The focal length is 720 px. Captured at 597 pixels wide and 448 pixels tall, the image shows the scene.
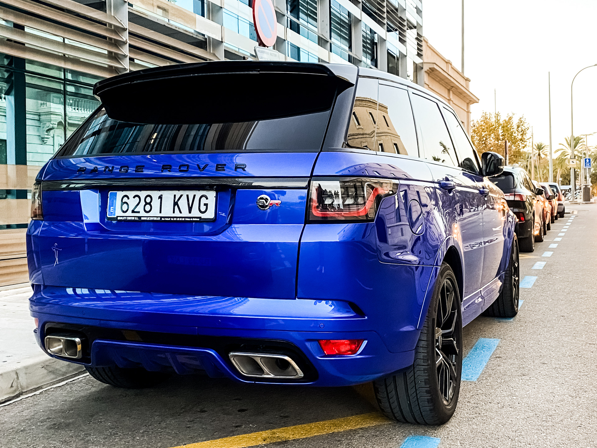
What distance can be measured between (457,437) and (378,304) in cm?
93

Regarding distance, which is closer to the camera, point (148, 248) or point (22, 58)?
point (148, 248)

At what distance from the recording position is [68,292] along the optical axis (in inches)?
130

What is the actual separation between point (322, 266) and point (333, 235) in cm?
13

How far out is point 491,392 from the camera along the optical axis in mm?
4238

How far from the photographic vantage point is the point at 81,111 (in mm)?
10160

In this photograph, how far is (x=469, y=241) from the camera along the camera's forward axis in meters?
4.39

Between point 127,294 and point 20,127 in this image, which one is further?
point 20,127

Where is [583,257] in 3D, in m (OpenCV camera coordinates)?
(4.92, 0.58, 12.42)

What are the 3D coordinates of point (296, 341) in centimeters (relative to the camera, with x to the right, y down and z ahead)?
(-1, 47, 287)

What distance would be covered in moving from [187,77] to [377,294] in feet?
4.34

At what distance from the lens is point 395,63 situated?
89.0 feet

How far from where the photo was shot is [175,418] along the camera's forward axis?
380 cm

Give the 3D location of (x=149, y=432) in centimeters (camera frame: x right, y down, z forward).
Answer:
(-75, 104, 358)

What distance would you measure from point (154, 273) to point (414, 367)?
127cm

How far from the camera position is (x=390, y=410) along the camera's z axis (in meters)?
3.54

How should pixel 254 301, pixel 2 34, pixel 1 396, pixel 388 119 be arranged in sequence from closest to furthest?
pixel 254 301 → pixel 388 119 → pixel 1 396 → pixel 2 34

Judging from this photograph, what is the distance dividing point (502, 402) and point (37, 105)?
7.38 meters

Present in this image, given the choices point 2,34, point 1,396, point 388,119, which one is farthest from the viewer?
point 2,34

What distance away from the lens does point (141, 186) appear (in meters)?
3.14

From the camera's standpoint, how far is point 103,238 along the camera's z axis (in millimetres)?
3200

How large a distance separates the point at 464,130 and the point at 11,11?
5996 millimetres

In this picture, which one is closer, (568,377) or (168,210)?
(168,210)
